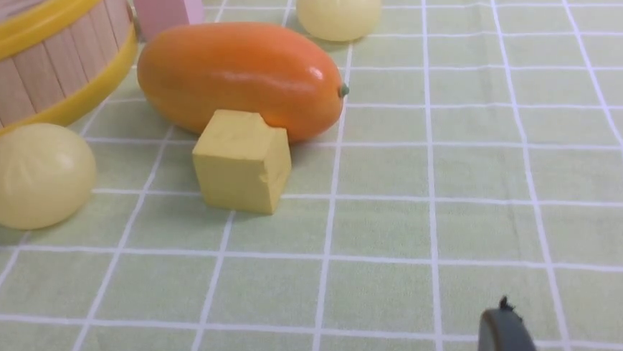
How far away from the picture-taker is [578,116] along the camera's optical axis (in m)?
0.351

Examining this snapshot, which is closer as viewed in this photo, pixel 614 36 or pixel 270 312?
pixel 270 312

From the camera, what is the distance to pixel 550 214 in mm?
298

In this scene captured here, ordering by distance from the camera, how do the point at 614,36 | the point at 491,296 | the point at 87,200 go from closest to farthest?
the point at 491,296 < the point at 87,200 < the point at 614,36

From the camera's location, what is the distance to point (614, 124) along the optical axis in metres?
0.343

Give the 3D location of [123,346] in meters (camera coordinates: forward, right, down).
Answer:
(0.261, -0.076, 0.069)

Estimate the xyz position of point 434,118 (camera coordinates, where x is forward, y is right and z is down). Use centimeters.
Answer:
(35.9, 6.8, -3.1)

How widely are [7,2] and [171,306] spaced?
0.274 metres

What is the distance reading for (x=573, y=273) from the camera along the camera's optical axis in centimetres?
27.1

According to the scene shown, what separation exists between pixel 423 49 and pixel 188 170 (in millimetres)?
172

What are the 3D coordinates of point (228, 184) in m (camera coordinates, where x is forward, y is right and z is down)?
(0.303, -0.039, 0.004)

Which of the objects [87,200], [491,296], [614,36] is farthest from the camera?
[614,36]

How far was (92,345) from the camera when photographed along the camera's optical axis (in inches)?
10.33

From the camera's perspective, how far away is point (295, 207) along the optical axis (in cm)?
31.4

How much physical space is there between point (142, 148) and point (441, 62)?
0.186 meters

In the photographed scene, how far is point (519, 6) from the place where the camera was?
447 millimetres

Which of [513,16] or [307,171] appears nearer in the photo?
[307,171]

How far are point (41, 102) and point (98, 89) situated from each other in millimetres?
36

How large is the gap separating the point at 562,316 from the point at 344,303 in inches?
3.41

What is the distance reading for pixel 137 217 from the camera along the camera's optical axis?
317 millimetres

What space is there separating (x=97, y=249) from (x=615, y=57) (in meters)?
0.313

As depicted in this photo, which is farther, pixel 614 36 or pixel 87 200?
pixel 614 36

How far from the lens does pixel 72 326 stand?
0.270 m
